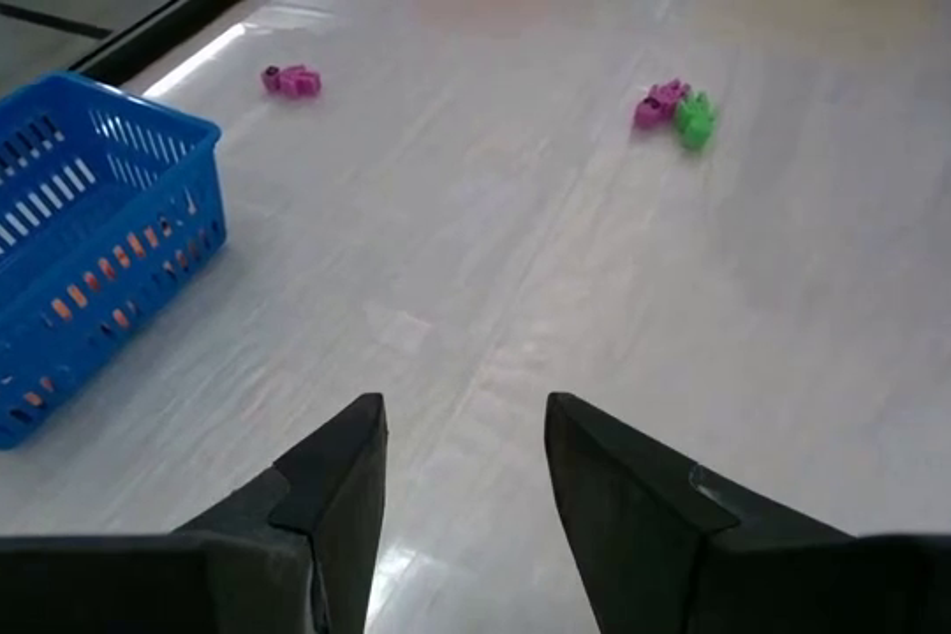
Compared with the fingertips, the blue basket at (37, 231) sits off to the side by 7.1in left.
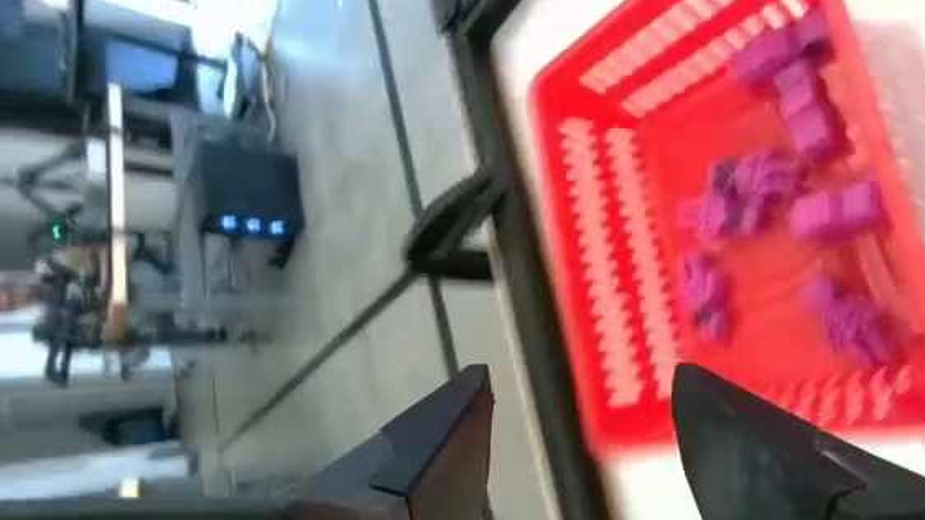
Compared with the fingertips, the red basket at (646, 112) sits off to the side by 1.5in right.
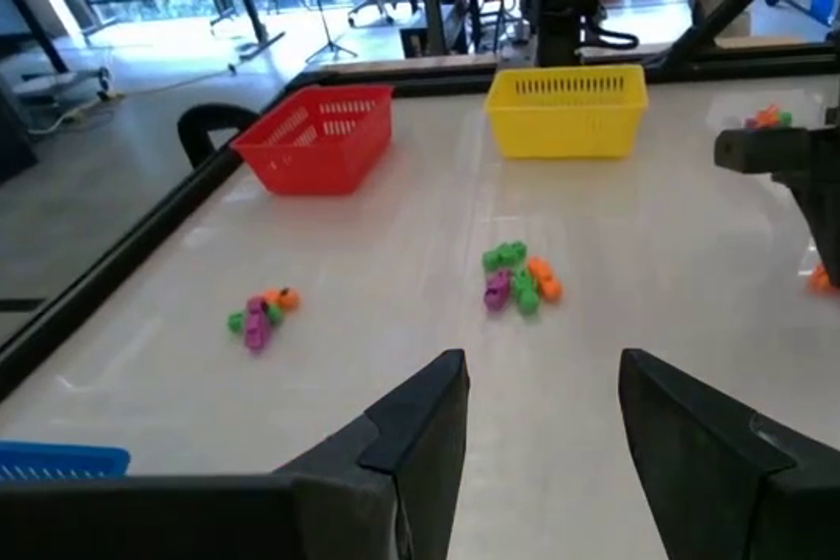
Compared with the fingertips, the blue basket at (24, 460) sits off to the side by 8.2in left.
